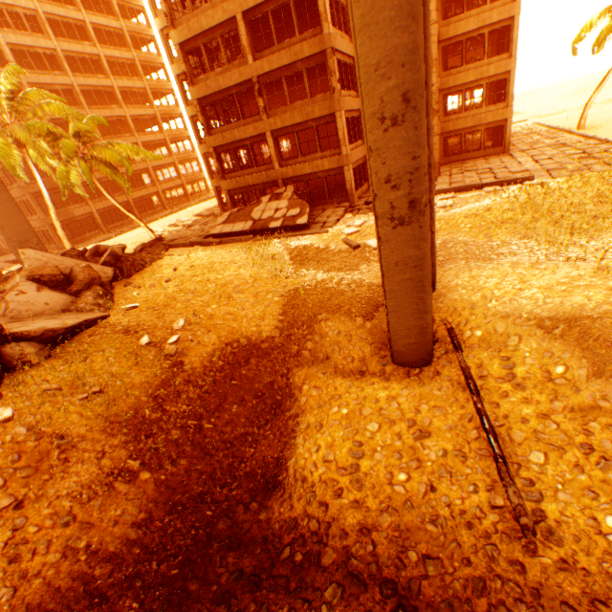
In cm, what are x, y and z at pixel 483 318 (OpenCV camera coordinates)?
(548, 40, 946)

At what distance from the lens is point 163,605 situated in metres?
5.00

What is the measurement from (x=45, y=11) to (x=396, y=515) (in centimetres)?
4928

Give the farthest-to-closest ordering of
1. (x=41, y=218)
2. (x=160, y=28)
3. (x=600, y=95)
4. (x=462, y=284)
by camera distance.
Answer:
(x=600, y=95), (x=41, y=218), (x=160, y=28), (x=462, y=284)

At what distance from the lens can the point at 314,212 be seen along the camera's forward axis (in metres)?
20.9

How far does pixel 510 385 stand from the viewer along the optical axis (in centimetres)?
775

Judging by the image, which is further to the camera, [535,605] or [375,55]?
[375,55]

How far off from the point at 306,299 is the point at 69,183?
16.3 m

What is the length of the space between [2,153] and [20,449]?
62.7 feet

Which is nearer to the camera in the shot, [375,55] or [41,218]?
[375,55]

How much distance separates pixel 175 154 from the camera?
4450 cm

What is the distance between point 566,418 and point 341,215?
597 inches

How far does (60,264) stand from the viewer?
13.0 meters

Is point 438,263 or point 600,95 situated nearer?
point 438,263

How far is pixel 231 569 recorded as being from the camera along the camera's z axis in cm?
568

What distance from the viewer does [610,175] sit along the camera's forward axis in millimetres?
14766

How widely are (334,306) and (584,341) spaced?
6832mm

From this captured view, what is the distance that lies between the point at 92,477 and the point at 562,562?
27.8 ft

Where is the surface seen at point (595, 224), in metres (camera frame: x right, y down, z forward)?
(10.97, -3.10, 11.60)

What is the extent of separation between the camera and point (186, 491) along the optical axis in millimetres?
6660

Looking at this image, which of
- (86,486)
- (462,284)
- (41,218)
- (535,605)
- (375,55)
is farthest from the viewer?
(41,218)

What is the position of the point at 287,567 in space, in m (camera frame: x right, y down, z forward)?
(-0.34, 4.80, 5.61)

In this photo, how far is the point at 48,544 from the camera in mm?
5203
